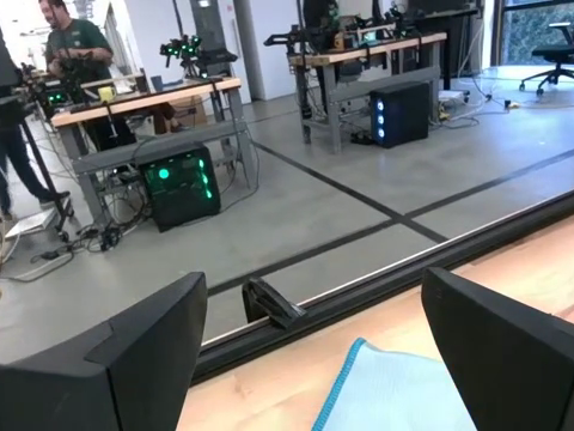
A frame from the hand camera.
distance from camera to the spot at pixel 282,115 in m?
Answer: About 5.14 m.
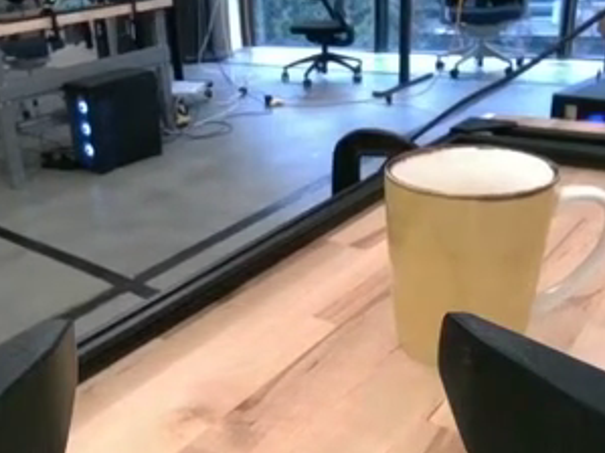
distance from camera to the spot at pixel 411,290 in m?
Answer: About 0.42 m.
